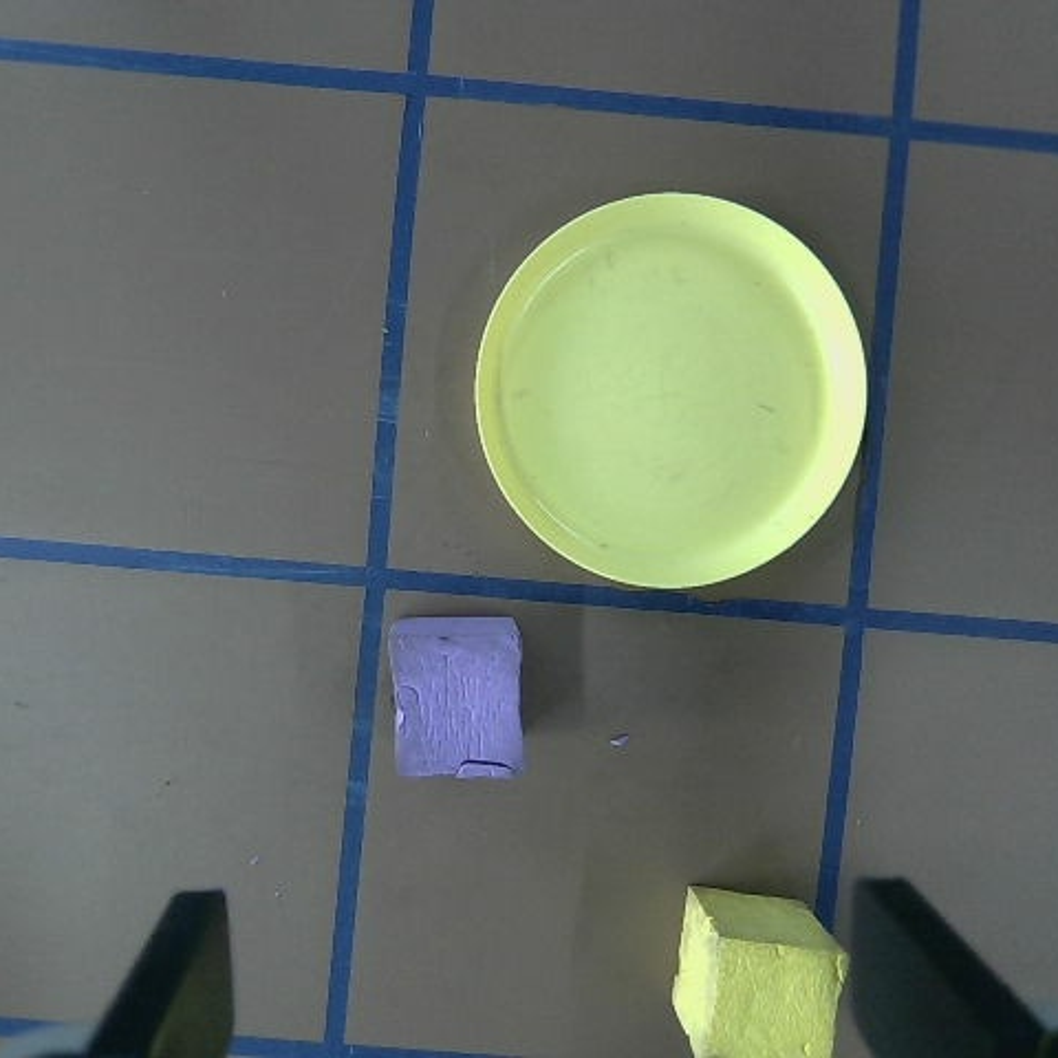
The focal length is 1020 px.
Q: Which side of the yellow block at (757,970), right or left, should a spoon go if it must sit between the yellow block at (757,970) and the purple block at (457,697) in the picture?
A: left
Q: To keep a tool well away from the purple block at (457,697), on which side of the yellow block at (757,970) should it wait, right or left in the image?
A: right
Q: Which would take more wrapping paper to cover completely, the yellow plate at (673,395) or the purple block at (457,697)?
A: the yellow plate
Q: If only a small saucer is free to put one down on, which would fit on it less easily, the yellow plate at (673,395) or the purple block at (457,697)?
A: the yellow plate
